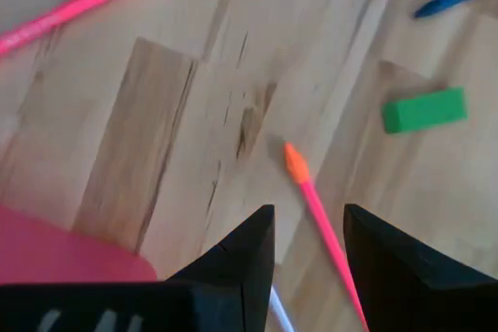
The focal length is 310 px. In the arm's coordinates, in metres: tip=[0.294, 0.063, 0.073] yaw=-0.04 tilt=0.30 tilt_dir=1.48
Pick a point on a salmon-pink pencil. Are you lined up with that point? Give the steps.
Salmon-pink pencil: pixel (320, 216)
Spot straight below the gripper: (299, 185)
Error right in the picture ≈ 0.013 m
Error up in the picture ≈ -0.020 m
Picture right, in the arm's axes = (cos(yaw), sin(yaw)) = (cos(-0.04), sin(-0.04)) = (0.999, -0.040)
Picture up, in the arm's axes = (-sin(yaw), cos(yaw)) = (0.040, 0.999)
Move = error right · picture right + error up · picture up = 0.013 · (0.999, -0.040) + (-0.020) · (0.040, 0.999) = (0.012, -0.021) m
Target = tip + move = (0.294, 0.063) + (0.012, -0.021) = (0.306, 0.042) m
Distance to move = √(0.012² + (-0.021)²) = 0.024 m
Lined up (within 0.02 m)? 0.024 ≥ 0.02, so no
